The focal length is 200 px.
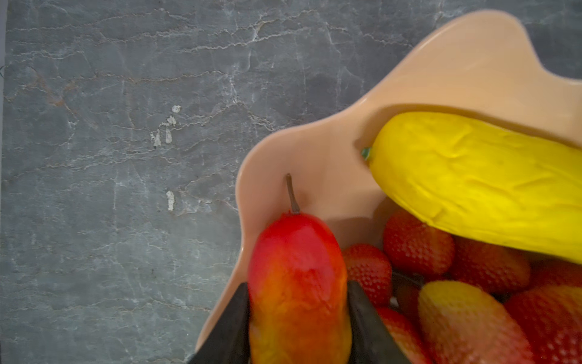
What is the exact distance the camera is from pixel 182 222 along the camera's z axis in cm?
16.8

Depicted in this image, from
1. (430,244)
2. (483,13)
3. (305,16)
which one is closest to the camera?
(483,13)

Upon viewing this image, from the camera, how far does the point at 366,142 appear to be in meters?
0.10

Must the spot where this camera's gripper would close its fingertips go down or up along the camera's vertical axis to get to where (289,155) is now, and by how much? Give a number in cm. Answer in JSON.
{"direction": "up", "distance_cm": 6.1}

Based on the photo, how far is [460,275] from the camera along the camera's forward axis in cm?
10.5

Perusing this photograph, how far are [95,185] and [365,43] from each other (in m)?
0.24

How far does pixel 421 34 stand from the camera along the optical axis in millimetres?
137

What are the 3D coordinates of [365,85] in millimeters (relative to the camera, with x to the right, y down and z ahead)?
(50, -61, 143)

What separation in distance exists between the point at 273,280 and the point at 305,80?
0.12m

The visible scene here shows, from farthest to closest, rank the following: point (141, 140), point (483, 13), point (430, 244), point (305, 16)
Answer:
point (141, 140)
point (305, 16)
point (430, 244)
point (483, 13)

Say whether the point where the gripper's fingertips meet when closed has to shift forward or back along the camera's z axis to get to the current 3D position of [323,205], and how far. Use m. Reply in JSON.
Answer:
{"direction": "forward", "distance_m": 0.035}

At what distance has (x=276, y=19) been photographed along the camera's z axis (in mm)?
147

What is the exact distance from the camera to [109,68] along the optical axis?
0.17 m

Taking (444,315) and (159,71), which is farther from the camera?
(159,71)

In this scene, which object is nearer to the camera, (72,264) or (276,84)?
(276,84)

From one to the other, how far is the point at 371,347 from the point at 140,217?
190 mm

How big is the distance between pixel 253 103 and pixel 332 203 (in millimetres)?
90

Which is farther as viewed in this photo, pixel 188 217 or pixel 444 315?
pixel 188 217

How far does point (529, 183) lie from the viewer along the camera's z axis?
0.236 feet

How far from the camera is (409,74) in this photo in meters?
0.09

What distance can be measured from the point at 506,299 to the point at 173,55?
0.809 ft

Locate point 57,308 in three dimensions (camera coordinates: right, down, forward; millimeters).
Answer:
(-220, 113, 190)

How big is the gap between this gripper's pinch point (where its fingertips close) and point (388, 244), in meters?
0.06

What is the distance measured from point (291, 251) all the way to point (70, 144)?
8.67 inches

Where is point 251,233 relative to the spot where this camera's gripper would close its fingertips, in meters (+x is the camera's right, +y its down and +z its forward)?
(-0.021, -0.026, 0.007)

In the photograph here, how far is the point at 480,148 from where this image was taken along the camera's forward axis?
0.249 ft

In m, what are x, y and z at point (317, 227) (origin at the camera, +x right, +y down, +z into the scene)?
(0.010, 0.020, 0.090)
